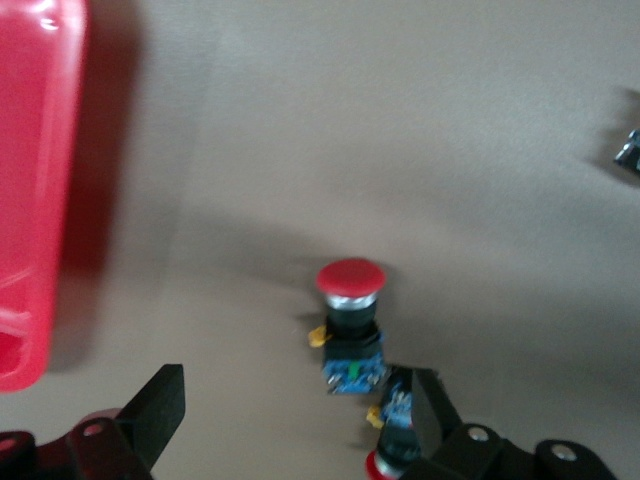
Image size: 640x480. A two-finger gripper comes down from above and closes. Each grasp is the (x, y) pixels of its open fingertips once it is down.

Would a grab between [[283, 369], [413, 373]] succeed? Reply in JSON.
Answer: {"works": false, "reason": "blocked"}

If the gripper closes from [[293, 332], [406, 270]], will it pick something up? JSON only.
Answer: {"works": true}

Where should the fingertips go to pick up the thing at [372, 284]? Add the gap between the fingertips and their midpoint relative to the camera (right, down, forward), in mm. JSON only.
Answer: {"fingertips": [[293, 322], [398, 321]], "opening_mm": 65, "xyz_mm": [14, 48, 240]}

